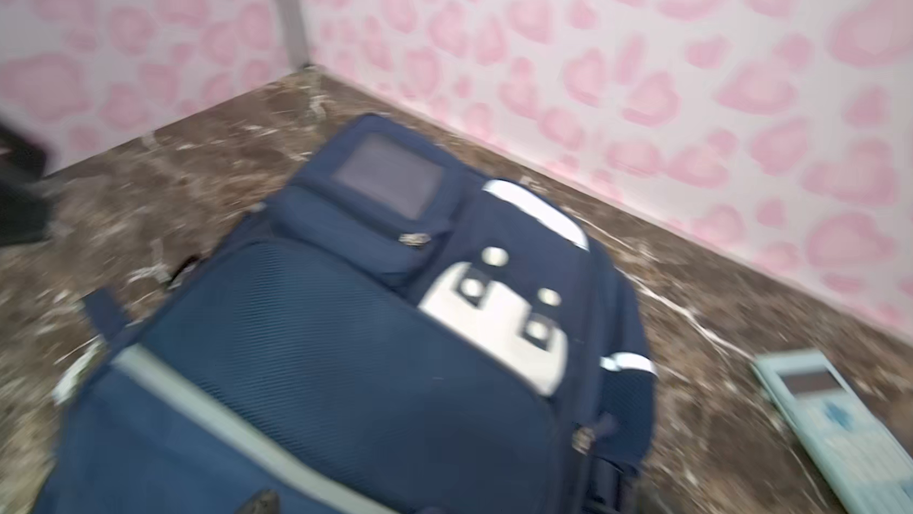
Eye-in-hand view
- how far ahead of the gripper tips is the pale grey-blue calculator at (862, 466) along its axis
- approx. 14.4 centimetres
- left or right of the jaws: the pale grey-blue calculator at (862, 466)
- right
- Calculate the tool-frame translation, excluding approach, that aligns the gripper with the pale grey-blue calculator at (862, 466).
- 33.9 centimetres right, 18.6 centimetres down
